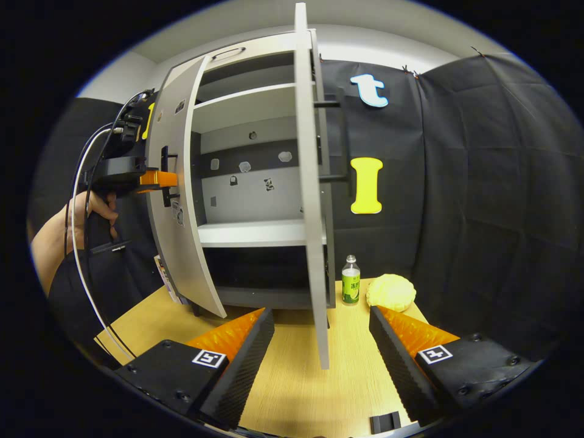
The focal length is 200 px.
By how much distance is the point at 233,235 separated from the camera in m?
0.278

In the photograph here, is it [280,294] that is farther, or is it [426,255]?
[426,255]

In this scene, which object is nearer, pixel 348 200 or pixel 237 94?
pixel 237 94

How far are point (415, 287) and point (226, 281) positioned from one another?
1.639 ft

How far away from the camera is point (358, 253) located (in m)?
0.452

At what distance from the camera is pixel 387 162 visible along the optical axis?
0.411 metres

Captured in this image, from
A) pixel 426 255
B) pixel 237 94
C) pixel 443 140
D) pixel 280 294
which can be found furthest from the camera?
pixel 426 255

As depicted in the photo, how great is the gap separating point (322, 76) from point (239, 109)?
0.313 m

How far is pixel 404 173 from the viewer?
41.4 centimetres

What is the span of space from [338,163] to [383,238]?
23.7cm

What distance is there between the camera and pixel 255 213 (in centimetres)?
36.5

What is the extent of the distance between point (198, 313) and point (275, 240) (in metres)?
0.253

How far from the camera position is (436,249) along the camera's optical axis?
39.2cm

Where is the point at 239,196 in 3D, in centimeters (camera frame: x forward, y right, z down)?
(36.2, -10.0, -4.9)

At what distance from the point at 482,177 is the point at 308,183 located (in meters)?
0.441

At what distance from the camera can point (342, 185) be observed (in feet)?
1.373

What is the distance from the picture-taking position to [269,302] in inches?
10.28

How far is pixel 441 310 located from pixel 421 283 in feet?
0.371

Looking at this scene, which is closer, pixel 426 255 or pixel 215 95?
pixel 215 95

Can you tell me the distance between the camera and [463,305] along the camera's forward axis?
0.939 feet

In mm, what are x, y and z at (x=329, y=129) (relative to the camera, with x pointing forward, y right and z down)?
(404, 80, -238)

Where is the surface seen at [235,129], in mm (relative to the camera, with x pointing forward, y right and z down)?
(335, -115, -196)

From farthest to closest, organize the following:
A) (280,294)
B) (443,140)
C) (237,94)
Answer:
(443,140), (280,294), (237,94)
